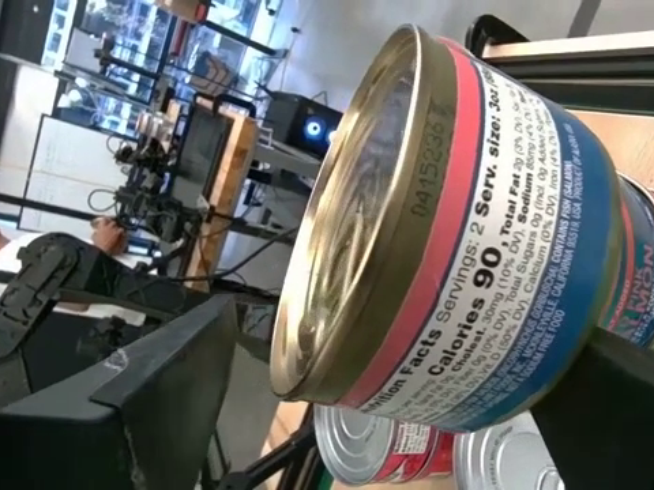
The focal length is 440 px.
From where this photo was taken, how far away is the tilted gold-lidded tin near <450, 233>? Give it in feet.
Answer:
0.2
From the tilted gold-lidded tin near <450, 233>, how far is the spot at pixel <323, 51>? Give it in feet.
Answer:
11.0
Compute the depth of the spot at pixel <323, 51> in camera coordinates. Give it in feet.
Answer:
10.3
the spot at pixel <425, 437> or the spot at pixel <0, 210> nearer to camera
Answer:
spot at pixel <425, 437>
